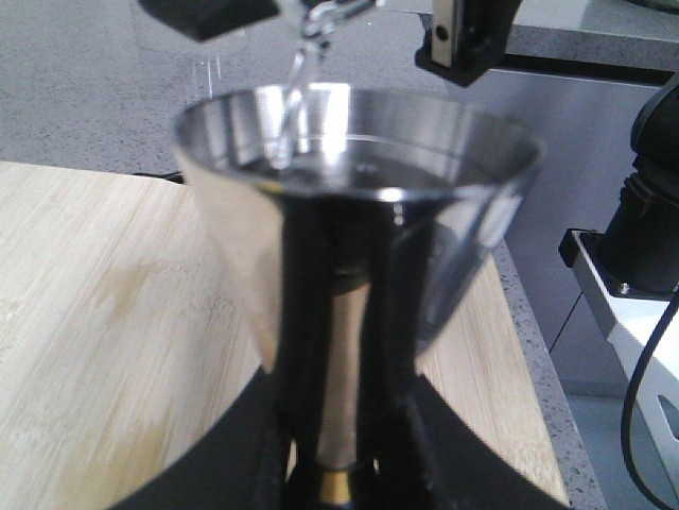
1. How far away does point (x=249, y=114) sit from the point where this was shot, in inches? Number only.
4.6
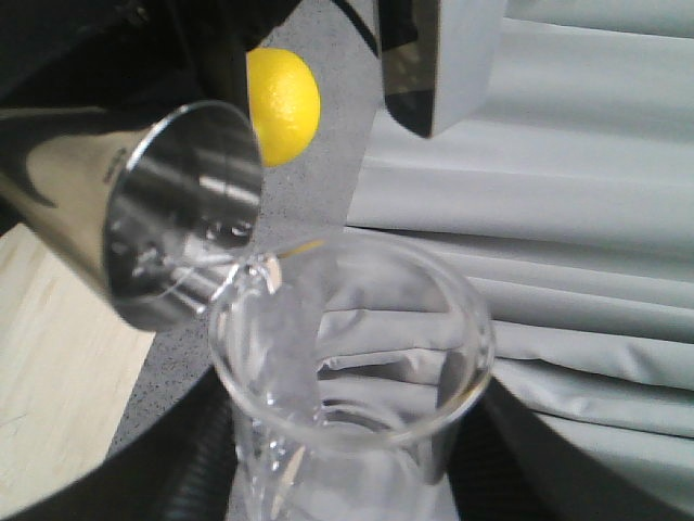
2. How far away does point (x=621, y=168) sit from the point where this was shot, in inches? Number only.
26.6
